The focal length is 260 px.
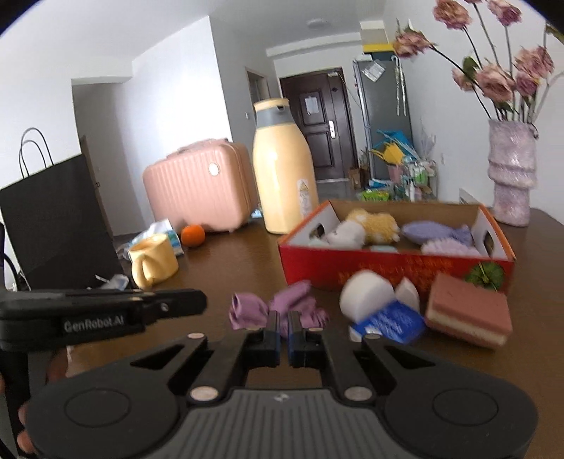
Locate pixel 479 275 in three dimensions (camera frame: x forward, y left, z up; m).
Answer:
(0.245, -0.230, -0.024)

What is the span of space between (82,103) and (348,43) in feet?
15.09

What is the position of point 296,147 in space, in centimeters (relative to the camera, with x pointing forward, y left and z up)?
(53.5, -2.8, 23.2)

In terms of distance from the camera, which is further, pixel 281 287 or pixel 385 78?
pixel 385 78

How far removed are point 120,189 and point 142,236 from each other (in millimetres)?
3658

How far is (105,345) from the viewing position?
12.79 inches

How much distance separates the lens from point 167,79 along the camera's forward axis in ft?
7.98

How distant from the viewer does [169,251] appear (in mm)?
503

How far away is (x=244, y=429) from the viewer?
44 millimetres

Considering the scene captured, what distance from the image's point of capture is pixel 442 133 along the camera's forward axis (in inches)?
56.38

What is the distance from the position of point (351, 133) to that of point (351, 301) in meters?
4.58

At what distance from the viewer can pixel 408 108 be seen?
2.34m

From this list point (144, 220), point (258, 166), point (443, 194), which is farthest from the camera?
point (144, 220)

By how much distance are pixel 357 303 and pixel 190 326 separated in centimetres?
23.3

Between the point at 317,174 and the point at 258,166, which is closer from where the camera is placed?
the point at 258,166

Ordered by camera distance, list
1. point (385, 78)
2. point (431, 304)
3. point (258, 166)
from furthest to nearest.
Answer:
point (385, 78)
point (258, 166)
point (431, 304)

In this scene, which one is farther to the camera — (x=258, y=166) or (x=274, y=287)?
(x=258, y=166)

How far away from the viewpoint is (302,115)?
4.26 m

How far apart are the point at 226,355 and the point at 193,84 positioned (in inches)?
126.10

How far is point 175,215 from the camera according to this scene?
0.69m

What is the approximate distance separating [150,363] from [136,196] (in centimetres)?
400.1

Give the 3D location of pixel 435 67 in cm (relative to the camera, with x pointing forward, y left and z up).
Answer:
(117.0, -100.5, 123.3)

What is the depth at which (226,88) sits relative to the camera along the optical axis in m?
2.47
